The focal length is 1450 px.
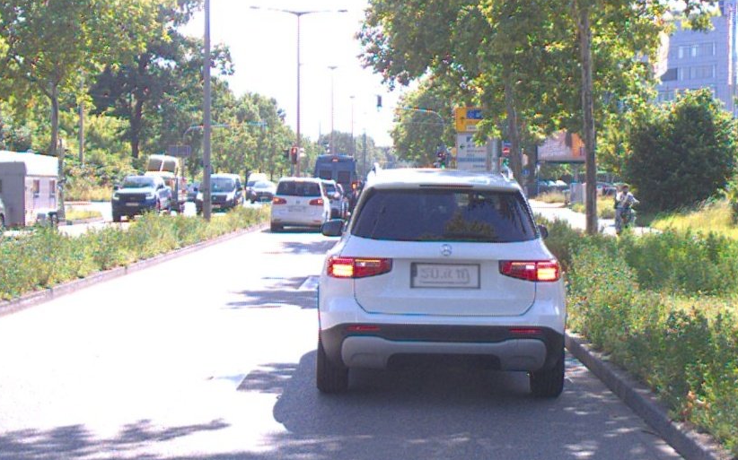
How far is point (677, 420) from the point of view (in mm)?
8906

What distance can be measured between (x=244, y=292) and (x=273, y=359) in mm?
7549

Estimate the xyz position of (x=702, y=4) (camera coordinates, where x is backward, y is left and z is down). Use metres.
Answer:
(-29.26, -6.82, -4.39)

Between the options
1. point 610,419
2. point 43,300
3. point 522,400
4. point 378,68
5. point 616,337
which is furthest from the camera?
point 378,68

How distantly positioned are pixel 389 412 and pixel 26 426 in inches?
93.9

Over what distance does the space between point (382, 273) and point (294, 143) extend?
65.3m

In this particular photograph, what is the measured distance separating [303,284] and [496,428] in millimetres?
13183

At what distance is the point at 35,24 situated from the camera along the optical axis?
5699 centimetres

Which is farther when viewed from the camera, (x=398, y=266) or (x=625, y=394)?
(x=625, y=394)

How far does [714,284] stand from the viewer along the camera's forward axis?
18.9 metres

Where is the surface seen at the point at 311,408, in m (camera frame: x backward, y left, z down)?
(-10.03, 0.39, 1.17)

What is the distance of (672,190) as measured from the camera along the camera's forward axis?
58.7 meters

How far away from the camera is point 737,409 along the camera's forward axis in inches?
340

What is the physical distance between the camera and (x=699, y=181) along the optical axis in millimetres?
59523

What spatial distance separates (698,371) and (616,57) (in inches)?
1279

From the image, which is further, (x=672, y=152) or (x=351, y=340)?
(x=672, y=152)

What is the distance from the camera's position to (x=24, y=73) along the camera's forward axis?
60.1 metres

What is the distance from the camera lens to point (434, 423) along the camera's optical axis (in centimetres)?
941

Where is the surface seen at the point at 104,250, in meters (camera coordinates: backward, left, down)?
(-22.70, 4.09, 0.30)

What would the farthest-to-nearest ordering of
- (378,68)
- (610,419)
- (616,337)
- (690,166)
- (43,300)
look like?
(378,68)
(690,166)
(43,300)
(616,337)
(610,419)

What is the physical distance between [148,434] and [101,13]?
50797 mm

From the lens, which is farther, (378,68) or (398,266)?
(378,68)

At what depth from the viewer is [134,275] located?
928 inches
